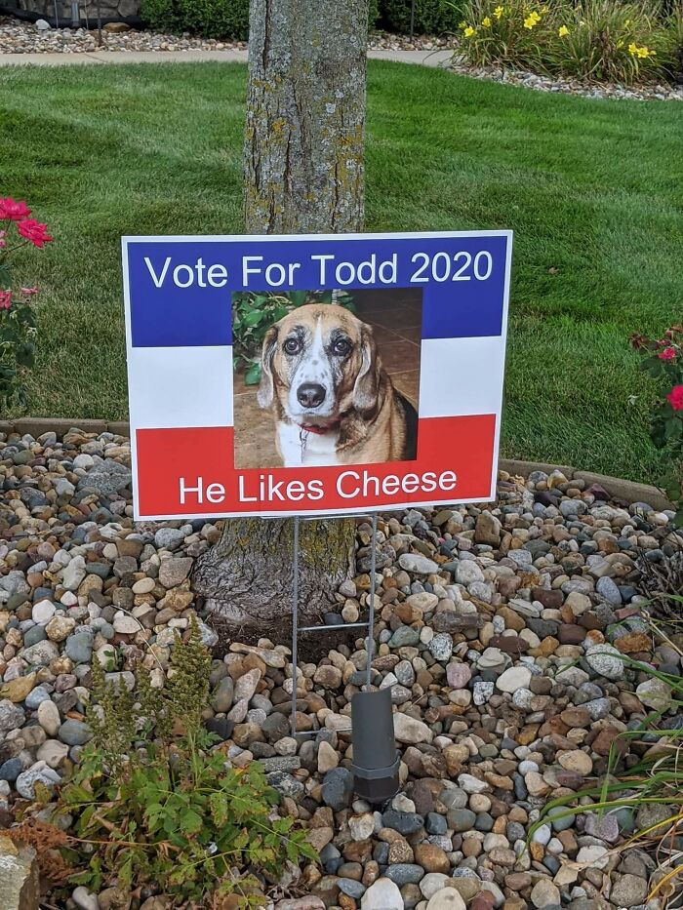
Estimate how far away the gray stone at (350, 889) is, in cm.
220.5
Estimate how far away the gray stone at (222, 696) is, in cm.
269.3
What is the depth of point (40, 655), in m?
2.803
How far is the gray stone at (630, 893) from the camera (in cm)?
221.7
